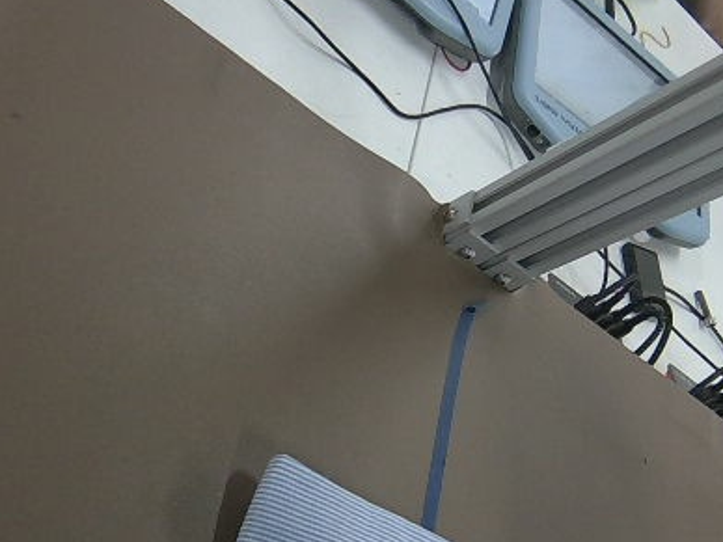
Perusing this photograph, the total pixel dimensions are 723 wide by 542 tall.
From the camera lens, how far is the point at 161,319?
0.40 metres

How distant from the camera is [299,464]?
1.357ft

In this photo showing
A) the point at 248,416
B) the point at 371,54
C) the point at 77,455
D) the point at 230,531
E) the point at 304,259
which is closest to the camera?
the point at 77,455

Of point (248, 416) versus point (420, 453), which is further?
point (420, 453)

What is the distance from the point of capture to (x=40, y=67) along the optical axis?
1.328ft

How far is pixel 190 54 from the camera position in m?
0.47

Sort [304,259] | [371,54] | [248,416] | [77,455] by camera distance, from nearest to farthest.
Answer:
1. [77,455]
2. [248,416]
3. [304,259]
4. [371,54]

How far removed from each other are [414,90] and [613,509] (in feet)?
1.27

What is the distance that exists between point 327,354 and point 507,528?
15.2 cm

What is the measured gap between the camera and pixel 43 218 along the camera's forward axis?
1.238 feet

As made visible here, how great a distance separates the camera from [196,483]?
37.8cm

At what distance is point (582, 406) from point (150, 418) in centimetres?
32.0

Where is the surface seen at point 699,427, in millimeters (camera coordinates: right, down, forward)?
(257, 120, 674)

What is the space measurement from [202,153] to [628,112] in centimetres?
21.9

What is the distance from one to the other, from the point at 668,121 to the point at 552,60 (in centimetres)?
46.6

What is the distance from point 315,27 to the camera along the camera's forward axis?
0.71 meters

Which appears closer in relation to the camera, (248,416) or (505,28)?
(248,416)

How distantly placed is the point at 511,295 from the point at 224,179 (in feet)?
0.72

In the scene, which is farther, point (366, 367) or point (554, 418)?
point (554, 418)

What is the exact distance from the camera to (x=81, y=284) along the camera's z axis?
1.238 ft

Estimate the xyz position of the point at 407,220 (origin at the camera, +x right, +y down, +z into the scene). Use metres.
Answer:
(0.027, -0.030, 0.534)

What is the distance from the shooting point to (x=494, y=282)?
1.852 ft

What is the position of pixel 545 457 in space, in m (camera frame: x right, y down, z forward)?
(0.114, 0.116, 0.541)
